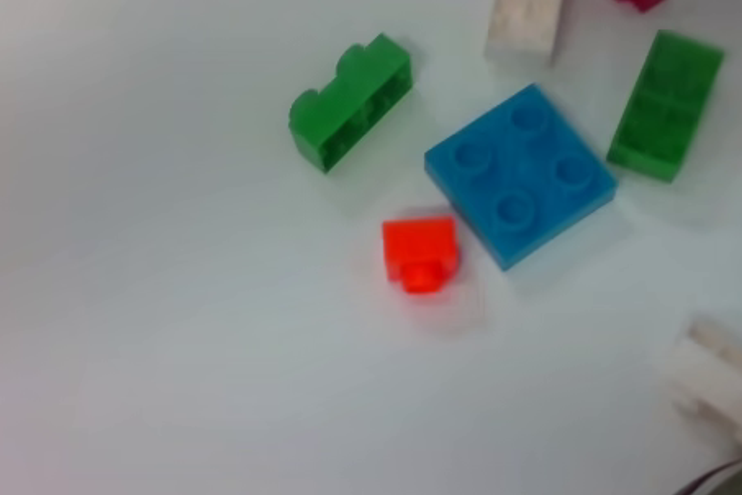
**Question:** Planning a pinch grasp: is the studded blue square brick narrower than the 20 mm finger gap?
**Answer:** No

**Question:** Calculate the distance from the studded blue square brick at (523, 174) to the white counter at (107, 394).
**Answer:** I'd say 100 mm.

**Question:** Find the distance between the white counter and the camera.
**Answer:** It's 212 mm away.

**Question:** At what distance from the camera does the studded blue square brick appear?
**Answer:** 211 mm.

